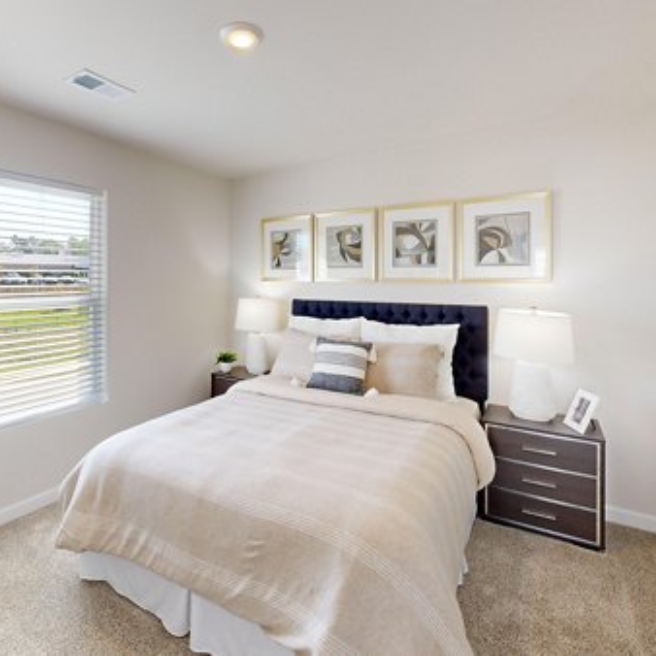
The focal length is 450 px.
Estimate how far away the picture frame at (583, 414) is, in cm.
255.1
